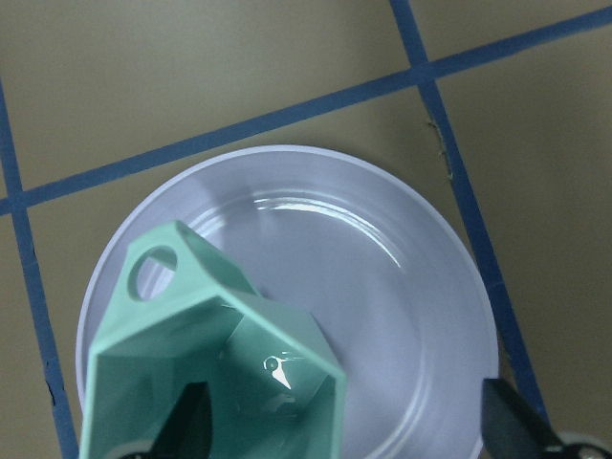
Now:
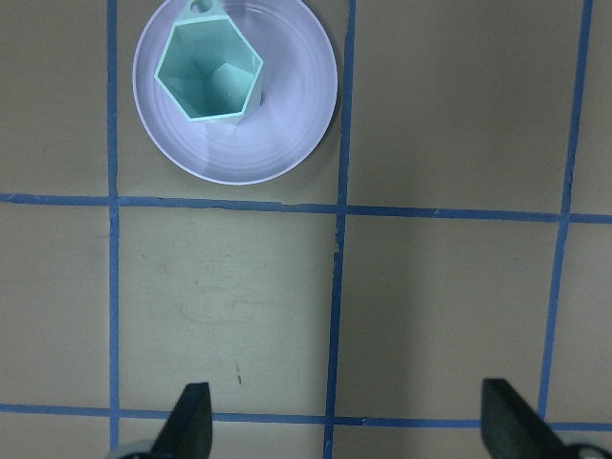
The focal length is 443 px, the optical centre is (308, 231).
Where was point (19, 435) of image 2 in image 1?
out of view
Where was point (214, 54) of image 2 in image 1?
[220, 320]
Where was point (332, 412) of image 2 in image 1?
out of view
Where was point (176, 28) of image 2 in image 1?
[102, 352]
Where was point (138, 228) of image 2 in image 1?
out of view
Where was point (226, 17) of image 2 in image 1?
[214, 290]
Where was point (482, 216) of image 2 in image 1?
out of view
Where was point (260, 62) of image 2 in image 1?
[333, 367]
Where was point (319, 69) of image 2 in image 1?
[432, 268]
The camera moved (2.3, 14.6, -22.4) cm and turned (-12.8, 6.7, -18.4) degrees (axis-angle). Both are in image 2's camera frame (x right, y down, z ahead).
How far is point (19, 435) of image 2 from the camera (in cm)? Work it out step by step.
In image 1: out of view, so can't triangulate
Depth ~ 50.3 cm
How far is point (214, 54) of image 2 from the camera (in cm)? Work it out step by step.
In image 1: (220, 320)
Lens distortion: small
Without the rotation = (220, 320) rotated by (12.8, -6.7, 18.4) degrees = (158, 181)
Disparity in y = 181 - 54 = 127 px
Pixels from centre = 181 - 231 = -50 px
Depth = (focal length * move down - pixels from centre * move ahead) / disparity = (443 * 14.6 - (-50) * (-22.4)) / 127 = (6467.8 - 1120) / 127 = 5347.8 / 127 = 42.1 cm
